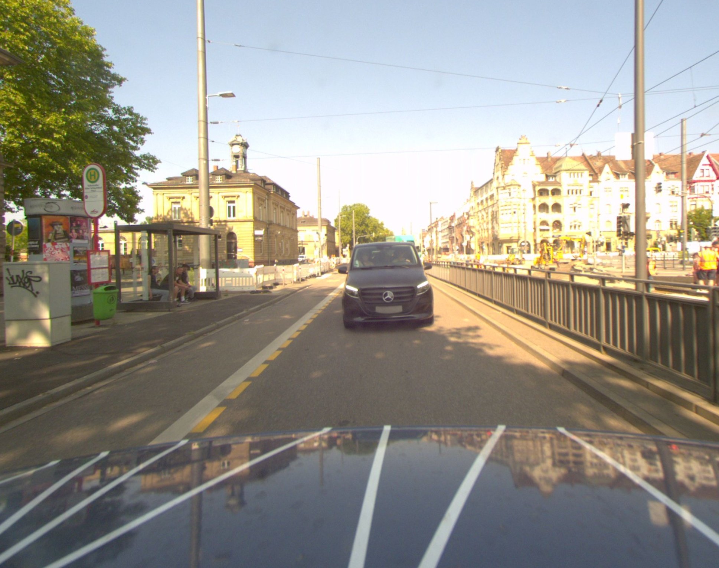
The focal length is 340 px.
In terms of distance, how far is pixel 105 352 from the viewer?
6564 millimetres

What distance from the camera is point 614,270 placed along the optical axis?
73.0 ft

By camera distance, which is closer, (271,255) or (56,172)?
(56,172)

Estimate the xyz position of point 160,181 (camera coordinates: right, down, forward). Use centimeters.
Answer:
(-2370, -1251, 4213)

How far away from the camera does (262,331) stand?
8.35 metres

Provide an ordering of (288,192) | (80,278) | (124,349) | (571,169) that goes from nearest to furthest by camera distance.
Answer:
(124,349) → (80,278) → (288,192) → (571,169)

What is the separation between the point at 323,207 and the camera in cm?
4120

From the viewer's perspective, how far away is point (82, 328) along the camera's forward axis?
27.5 feet

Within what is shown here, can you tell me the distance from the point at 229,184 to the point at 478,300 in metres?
38.7

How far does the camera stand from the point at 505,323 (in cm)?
674

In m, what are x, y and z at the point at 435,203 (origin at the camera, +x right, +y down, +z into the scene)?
(4.88, -5.03, 20.47)

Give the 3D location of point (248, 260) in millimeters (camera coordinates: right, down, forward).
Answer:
(-12579, -2927, 40296)

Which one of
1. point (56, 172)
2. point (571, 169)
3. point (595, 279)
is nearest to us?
point (595, 279)

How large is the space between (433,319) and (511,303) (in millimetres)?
1942

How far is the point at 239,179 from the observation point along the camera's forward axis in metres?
41.4

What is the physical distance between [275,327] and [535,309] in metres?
5.91

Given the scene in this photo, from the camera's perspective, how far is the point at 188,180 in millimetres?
42820

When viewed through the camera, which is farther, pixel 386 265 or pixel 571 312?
pixel 386 265

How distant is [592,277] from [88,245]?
89.4 ft

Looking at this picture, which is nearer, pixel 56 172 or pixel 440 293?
pixel 440 293

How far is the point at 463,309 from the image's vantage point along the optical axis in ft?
29.1

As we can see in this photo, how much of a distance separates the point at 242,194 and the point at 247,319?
35.4 m

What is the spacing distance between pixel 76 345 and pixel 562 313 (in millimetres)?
8606
